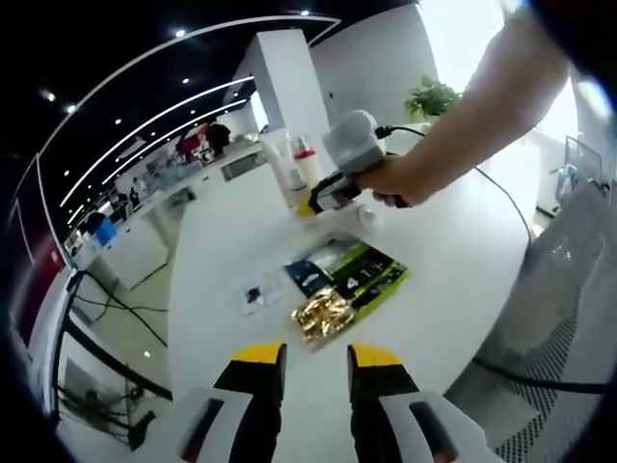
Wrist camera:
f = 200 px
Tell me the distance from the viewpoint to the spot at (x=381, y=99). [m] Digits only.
2.114
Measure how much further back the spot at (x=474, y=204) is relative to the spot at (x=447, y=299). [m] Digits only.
0.119
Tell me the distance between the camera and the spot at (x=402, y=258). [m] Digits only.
0.261
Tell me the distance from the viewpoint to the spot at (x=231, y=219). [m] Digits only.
0.528
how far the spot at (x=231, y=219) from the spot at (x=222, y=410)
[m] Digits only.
0.543
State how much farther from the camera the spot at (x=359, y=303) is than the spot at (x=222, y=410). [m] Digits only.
0.172
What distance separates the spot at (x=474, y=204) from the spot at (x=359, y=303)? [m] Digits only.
0.319
